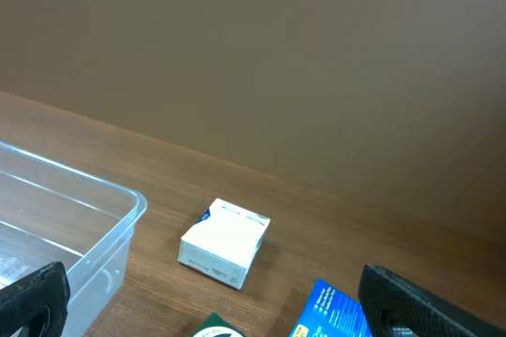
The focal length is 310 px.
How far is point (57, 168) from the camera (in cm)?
28.2
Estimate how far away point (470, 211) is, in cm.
57.0
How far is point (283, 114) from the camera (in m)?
0.575
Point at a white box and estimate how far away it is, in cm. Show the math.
Pixel: (221, 241)
Edges: (192, 226), (254, 254)
Size in the image = √((254 − 192)² + (254 − 226)²) = 68 px
Real size ≈ 7.9 cm
Depth = focal length × real size / size in the image = 310 × 7.9 / 68 = 36.0 cm
